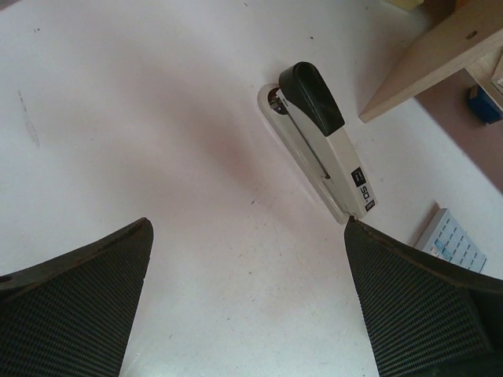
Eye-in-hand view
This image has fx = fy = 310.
The remaining forward travel before the fingers are even with the stapler @ column 297, row 105 is 13.6cm.
In the photo, the stapler @ column 297, row 105 is found to the right of the gripper.
